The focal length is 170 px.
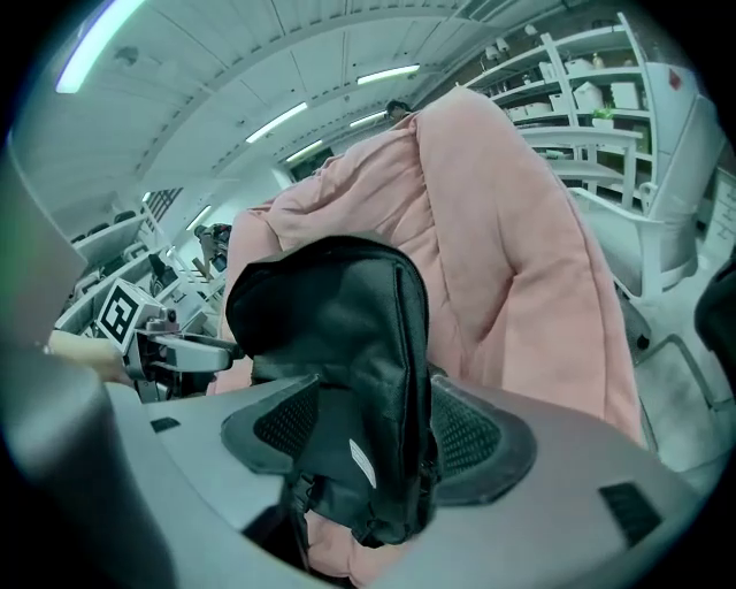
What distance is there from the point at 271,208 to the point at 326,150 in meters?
5.84

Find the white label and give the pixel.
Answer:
(360, 465)

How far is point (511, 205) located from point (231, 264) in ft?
1.76

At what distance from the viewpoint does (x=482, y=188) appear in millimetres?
164

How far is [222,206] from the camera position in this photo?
3540mm

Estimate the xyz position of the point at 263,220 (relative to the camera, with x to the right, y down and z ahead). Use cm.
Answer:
(-28.1, -19.3, 39.7)

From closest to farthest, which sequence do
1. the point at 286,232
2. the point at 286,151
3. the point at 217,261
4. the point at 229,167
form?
the point at 286,232 → the point at 217,261 → the point at 229,167 → the point at 286,151

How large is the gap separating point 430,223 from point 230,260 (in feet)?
1.52

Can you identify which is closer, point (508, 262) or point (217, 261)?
point (508, 262)

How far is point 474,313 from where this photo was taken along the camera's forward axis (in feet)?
0.71

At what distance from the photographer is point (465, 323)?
23.9 cm

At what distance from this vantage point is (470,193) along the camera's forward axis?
0.589 ft

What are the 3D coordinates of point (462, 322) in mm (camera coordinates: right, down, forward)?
(141, 45, 243)

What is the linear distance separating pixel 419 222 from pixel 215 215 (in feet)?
18.95

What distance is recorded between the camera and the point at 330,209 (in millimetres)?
311

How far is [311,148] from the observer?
4125 mm

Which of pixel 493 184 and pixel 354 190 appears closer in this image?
pixel 493 184

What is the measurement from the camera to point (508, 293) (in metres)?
0.16
